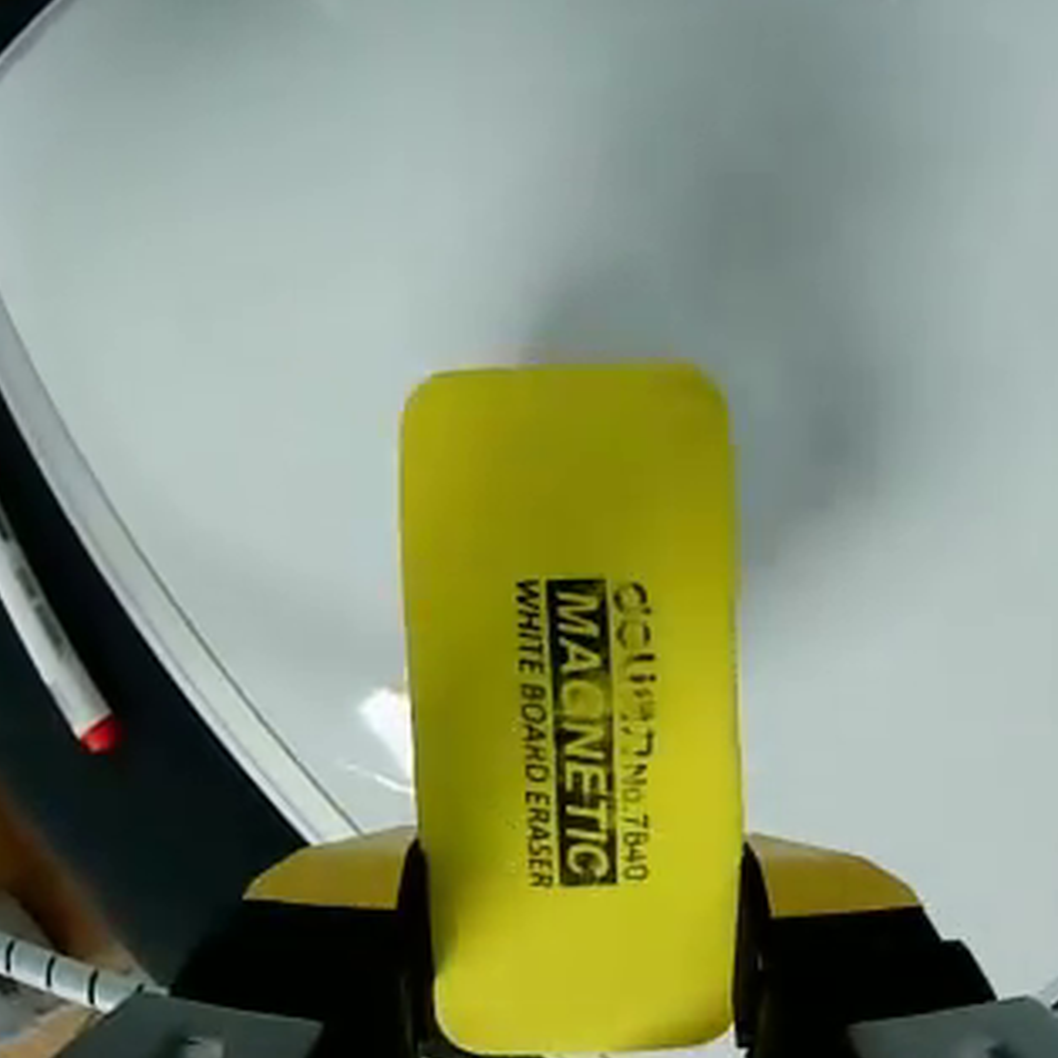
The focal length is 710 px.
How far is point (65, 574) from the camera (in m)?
0.193
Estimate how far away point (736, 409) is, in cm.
18.4
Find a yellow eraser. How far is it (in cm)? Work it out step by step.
Position in the image: (571, 520)
Edges: (417, 714), (737, 704)
Size in pixels = √((737 − 417)² + (714 − 704)²) = 320 px
True size ≈ 4.1 cm
Depth = focal length × true size ÷ size in pixels = 710 × 4.1 ÷ 320 = 9.1 cm
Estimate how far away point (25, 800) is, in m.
0.206
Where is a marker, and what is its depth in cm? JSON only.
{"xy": [8, 567], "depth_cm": 18.5}
